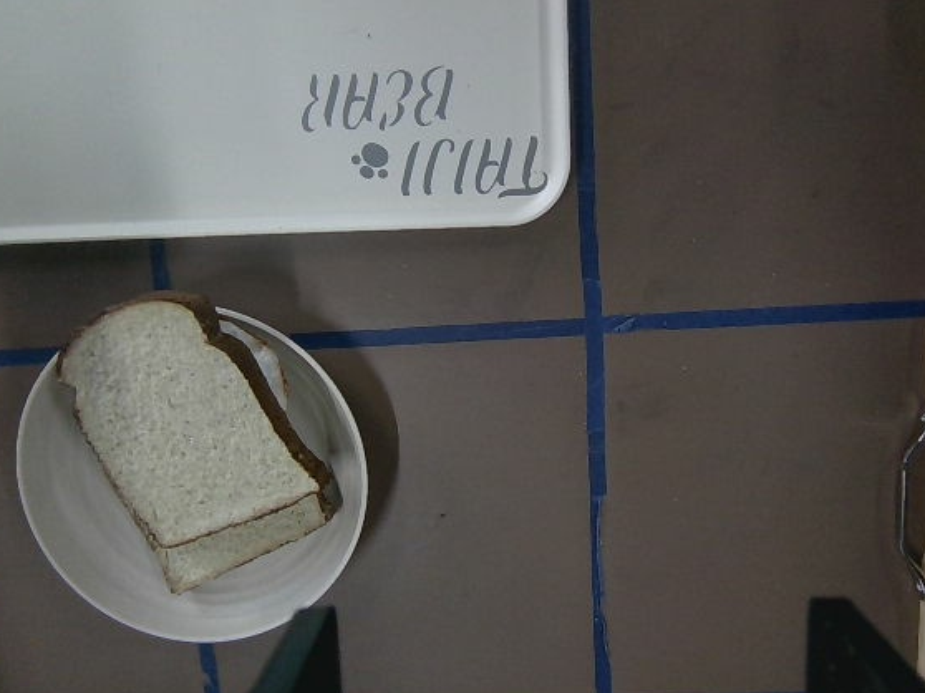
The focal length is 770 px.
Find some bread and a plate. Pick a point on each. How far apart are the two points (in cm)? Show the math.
Bread: at (181, 416), depth ≈ 41.7 cm
Plate: at (82, 524), depth ≈ 45.4 cm
Difference across the image ≈ 10.2 cm
Depth difference = 45.4 − 41.7 = 3.7 cm
Total distance = √(difference across the image² + depth difference²) = √(10.2² + 3.7²) = 10.9 cm
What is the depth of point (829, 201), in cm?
42.2
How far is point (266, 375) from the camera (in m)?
0.422
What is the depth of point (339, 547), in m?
0.441
